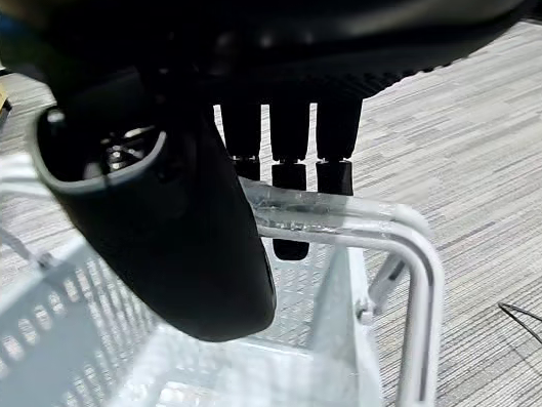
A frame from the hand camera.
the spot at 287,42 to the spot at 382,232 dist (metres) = 0.079
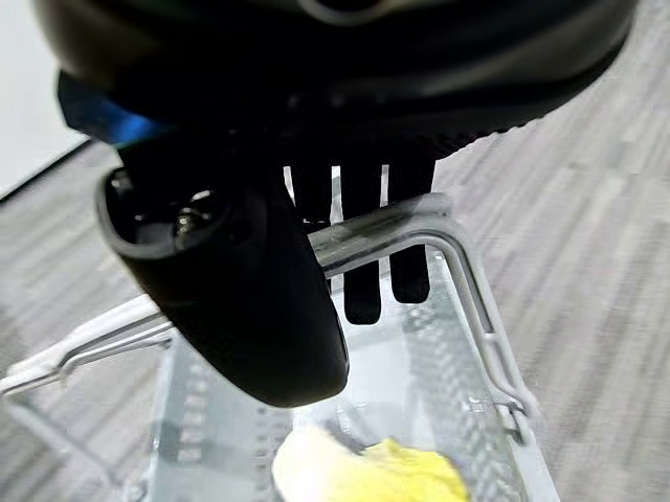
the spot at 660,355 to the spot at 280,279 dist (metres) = 0.798
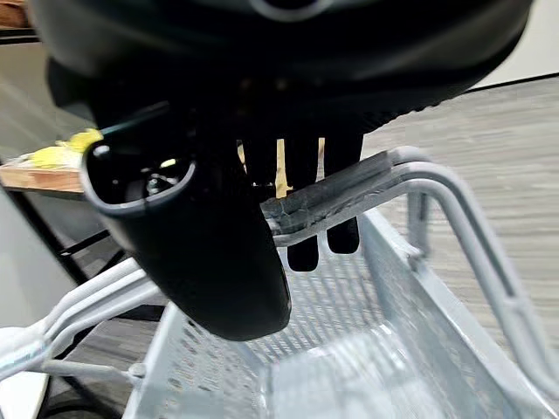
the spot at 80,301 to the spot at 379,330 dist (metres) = 0.431
